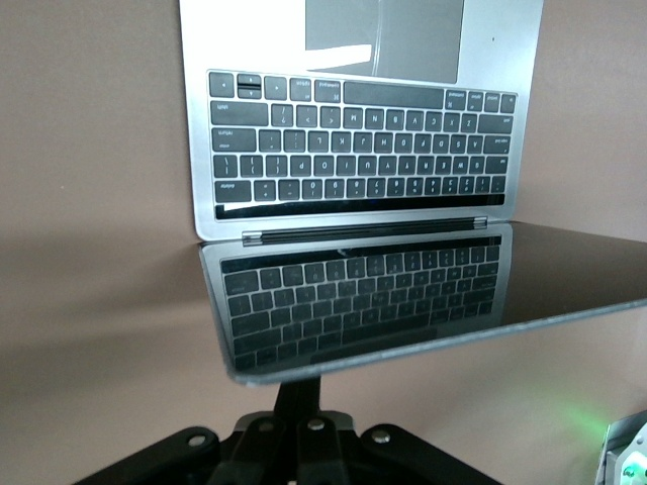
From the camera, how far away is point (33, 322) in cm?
26.7

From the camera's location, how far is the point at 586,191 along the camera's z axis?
1.377ft

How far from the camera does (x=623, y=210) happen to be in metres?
0.45

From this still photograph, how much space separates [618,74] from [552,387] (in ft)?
1.19

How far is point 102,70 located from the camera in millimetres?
246

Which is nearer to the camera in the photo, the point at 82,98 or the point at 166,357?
the point at 82,98

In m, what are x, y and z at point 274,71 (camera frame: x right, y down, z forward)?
(-0.037, -0.124, 0.276)

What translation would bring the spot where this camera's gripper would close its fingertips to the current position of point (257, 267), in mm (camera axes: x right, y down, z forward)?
(-29, -51, 57)

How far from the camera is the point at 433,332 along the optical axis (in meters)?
0.13

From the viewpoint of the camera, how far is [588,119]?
39.5 cm

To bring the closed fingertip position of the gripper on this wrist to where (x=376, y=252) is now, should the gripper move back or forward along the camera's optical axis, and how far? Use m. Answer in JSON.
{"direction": "forward", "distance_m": 0.095}

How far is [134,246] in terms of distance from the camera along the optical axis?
0.913ft

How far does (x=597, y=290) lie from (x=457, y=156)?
20.2 cm

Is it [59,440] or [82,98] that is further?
[59,440]

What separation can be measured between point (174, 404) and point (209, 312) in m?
0.08

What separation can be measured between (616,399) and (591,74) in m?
0.44

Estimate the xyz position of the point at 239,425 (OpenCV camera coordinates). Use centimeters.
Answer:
(-2.8, 5.8, 12.6)

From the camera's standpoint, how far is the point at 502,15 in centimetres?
32.8

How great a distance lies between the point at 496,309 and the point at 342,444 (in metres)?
0.08

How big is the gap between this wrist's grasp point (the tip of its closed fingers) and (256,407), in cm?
20.5

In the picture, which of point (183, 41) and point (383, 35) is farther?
point (383, 35)

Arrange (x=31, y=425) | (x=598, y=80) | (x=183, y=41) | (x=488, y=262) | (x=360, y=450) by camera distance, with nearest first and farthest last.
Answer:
(x=360, y=450) → (x=488, y=262) → (x=183, y=41) → (x=31, y=425) → (x=598, y=80)

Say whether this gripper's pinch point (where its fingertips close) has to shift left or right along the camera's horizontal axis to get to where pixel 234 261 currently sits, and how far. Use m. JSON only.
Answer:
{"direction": "left", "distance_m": 0.045}

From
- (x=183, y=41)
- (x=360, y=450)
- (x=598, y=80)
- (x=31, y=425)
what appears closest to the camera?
(x=360, y=450)

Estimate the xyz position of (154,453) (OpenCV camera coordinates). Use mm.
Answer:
(-46, 55, 104)

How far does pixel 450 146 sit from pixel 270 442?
0.30 m

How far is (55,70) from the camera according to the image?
23.7 centimetres
